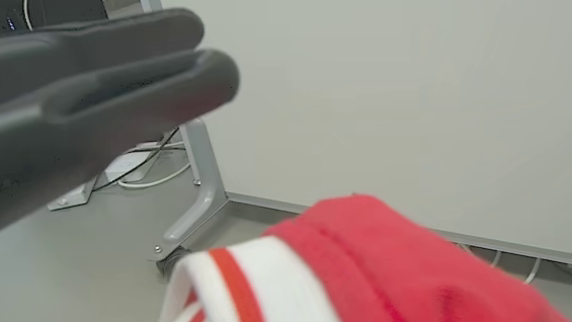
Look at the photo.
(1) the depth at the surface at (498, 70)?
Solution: 24.1 inches
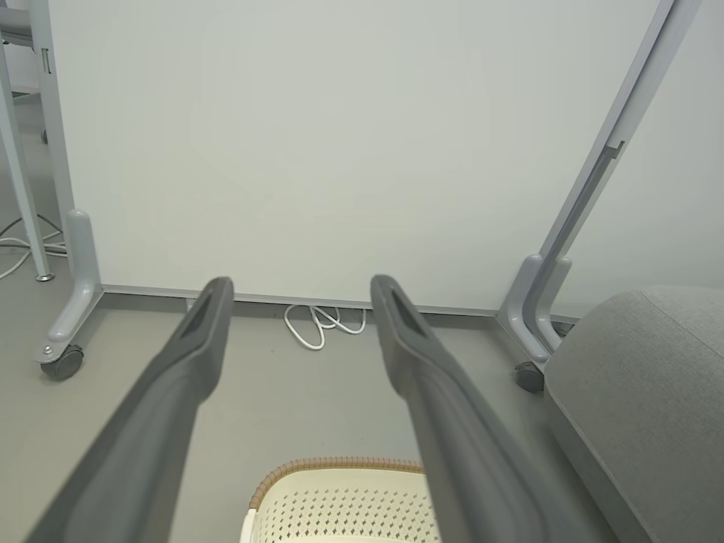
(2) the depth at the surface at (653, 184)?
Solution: 32.5 inches
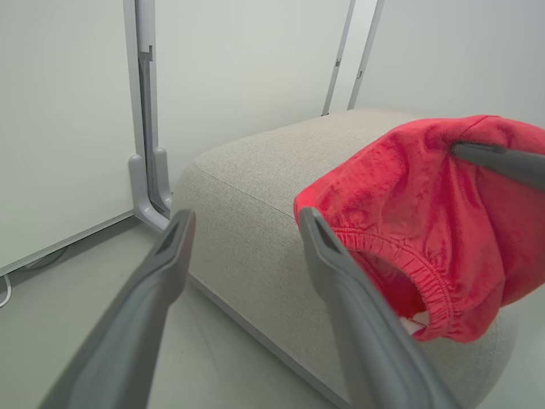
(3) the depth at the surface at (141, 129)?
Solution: 27.0 inches
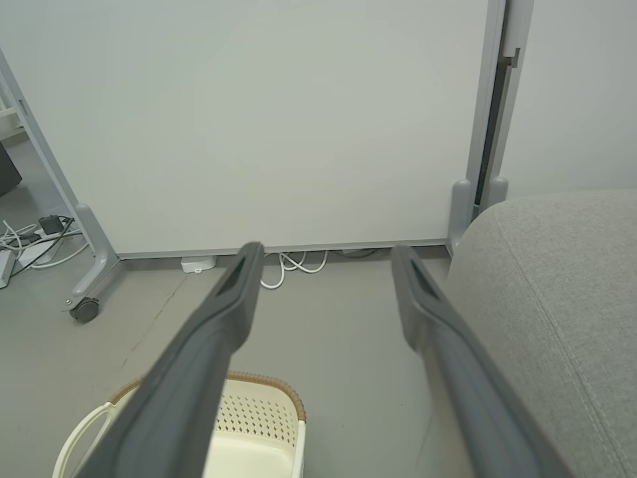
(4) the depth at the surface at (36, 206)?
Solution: 59.9 inches
